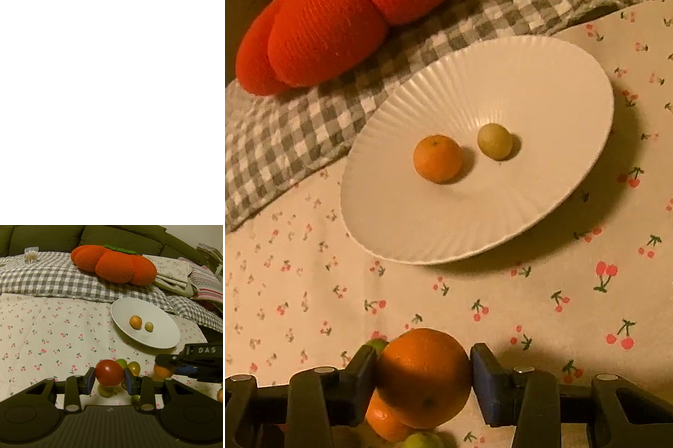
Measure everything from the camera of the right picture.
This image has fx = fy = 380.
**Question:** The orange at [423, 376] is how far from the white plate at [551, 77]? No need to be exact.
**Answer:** 9 inches

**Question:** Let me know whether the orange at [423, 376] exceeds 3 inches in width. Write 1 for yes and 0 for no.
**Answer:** 0

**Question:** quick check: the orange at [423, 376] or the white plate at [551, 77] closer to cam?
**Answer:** the orange

